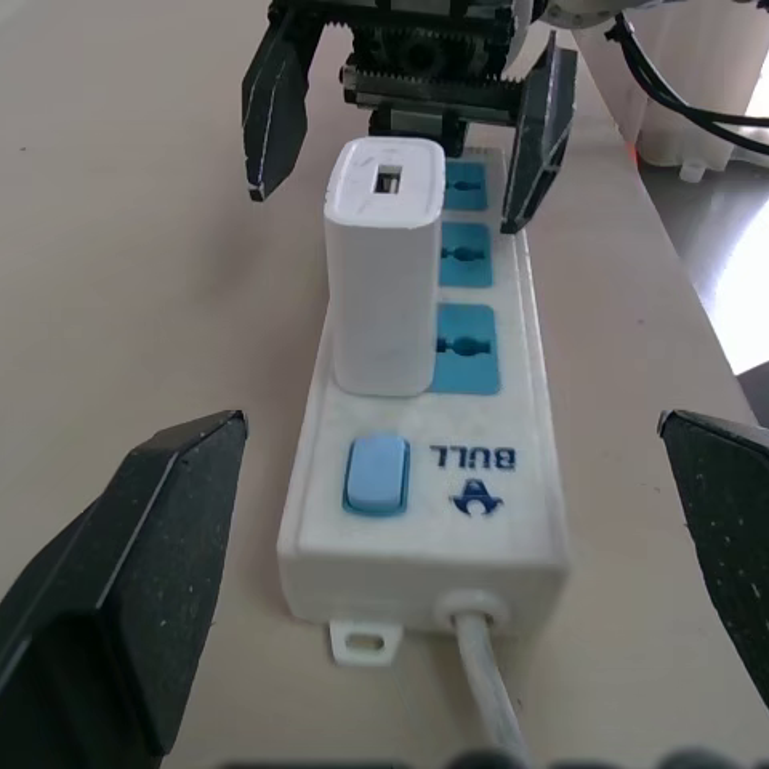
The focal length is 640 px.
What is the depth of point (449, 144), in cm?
21.0
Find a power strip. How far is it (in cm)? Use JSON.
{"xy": [471, 540], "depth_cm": 11.9}
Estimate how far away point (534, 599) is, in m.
0.122
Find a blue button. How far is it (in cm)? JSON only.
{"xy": [378, 460], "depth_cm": 12.7}
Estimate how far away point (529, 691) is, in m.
0.135
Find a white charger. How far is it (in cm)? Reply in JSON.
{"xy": [385, 193], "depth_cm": 12.0}
